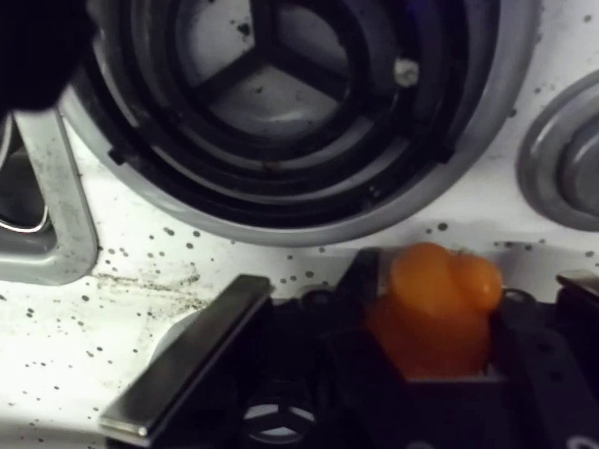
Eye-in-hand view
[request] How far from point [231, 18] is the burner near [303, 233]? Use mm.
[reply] 67 millimetres
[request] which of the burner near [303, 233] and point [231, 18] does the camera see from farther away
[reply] the burner near [303, 233]
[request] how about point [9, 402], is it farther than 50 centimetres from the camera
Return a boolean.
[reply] false
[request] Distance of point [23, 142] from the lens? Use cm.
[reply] 16.9 centimetres
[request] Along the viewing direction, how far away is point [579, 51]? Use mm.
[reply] 118 millimetres
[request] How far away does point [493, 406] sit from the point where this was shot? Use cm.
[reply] 8.4 centimetres
